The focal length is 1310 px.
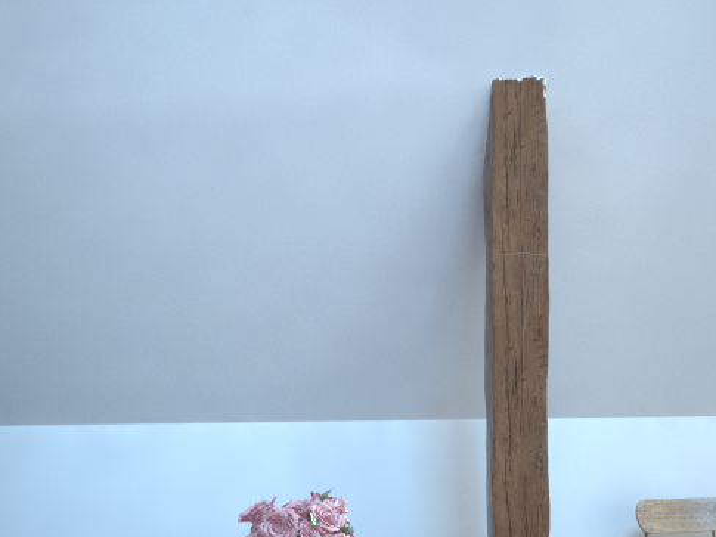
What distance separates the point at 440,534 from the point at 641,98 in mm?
1531

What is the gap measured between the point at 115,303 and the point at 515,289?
122 cm

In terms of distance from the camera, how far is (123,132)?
11.9ft

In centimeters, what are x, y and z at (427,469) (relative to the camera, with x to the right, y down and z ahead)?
(22, 65, 423)

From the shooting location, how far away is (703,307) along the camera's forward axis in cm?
402

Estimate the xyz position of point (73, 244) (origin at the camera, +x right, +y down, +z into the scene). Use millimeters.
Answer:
(-840, -72, 3822)

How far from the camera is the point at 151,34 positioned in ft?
11.3

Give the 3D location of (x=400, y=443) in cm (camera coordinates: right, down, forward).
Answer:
(14, 57, 424)

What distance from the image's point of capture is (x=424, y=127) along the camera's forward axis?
12.0ft

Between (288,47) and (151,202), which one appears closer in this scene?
(288,47)

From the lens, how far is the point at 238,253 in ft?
12.7

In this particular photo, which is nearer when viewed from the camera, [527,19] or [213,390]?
[527,19]

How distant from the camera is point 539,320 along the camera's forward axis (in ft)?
11.8

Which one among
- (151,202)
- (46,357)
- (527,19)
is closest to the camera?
(527,19)

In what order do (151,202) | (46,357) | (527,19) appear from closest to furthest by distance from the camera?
(527,19)
(151,202)
(46,357)

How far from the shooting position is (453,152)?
12.1 ft

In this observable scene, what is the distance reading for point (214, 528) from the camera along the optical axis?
4196 millimetres

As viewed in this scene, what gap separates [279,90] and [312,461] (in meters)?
1.29

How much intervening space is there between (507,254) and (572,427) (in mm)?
910

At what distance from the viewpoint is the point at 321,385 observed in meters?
4.15

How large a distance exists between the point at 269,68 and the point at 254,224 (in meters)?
0.50

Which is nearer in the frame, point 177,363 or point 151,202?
point 151,202

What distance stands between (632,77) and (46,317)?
73.1 inches
